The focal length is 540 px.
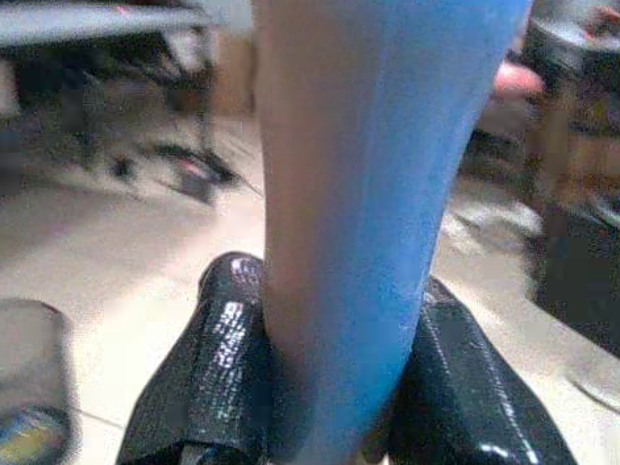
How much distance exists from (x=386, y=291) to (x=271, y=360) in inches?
0.76

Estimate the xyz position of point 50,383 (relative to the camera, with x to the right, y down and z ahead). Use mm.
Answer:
(-415, 243, 836)

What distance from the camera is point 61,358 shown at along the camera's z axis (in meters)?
0.856

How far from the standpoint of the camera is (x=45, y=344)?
850 millimetres

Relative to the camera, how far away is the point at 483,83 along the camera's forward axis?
0.070 metres

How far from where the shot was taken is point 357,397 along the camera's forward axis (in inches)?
2.70

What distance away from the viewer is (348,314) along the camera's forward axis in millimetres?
61

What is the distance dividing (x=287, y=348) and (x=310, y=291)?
0.033 feet

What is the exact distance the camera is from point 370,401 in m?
0.070

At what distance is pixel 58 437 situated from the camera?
87.1 centimetres

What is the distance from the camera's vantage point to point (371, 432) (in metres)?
0.075

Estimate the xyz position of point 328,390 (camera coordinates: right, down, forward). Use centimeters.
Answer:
(0.2, 2.0, 6.7)

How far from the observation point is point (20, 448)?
80.5 cm

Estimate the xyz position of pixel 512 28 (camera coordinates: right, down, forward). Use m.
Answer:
(0.025, -0.026, 0.069)
